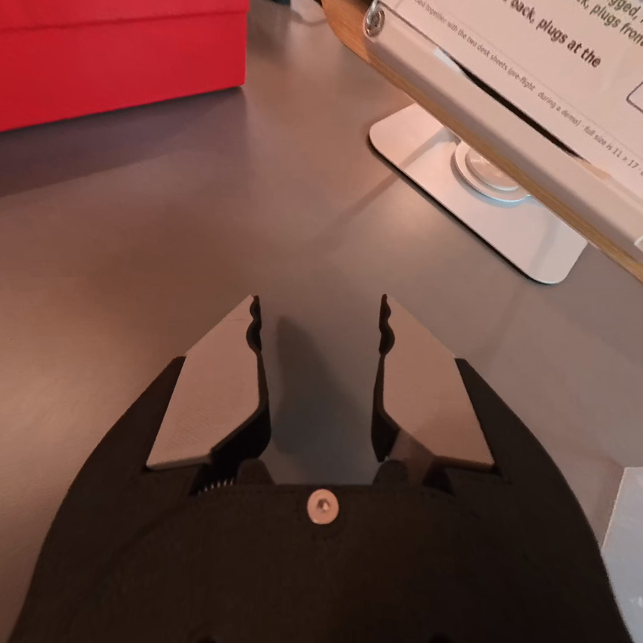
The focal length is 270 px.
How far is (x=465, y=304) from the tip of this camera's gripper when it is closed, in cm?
12.4

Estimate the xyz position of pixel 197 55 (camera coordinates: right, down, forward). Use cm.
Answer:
(-9.8, -21.0, 21.3)

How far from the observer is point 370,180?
24.2 centimetres

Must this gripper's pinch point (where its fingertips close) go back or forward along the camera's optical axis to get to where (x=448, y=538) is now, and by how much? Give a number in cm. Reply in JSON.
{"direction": "back", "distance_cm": 10.7}

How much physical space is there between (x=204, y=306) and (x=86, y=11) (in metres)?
0.19

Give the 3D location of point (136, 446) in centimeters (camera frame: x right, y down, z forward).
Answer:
(-4.4, 2.9, 6.4)

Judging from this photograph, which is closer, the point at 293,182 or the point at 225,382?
the point at 225,382

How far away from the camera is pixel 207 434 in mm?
66

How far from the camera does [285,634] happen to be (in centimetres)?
3.7

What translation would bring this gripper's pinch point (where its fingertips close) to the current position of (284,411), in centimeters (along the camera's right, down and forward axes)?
(-2.1, 6.5, 0.1)

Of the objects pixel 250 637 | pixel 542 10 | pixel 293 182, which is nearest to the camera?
pixel 250 637

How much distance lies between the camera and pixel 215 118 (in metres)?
0.23

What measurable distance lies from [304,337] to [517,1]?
0.21m

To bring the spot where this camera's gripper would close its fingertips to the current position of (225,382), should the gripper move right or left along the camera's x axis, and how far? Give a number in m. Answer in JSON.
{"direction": "left", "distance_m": 0.028}

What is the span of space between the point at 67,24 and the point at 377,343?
0.890 feet

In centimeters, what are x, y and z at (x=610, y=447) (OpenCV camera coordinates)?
(19.6, 8.5, 18.2)

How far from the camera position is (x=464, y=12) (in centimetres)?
14.6

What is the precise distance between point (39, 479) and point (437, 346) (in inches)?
7.17

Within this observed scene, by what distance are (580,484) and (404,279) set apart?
17.0cm

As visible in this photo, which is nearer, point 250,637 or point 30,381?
point 250,637

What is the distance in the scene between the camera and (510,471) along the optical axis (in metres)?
0.06

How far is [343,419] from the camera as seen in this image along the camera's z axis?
0.16 meters

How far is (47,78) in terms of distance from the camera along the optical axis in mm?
175

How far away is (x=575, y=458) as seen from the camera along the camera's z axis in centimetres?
17.5

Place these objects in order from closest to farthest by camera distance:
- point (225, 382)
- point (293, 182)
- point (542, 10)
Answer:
1. point (225, 382)
2. point (542, 10)
3. point (293, 182)

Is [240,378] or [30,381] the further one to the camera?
[30,381]

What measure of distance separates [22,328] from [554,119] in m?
0.30
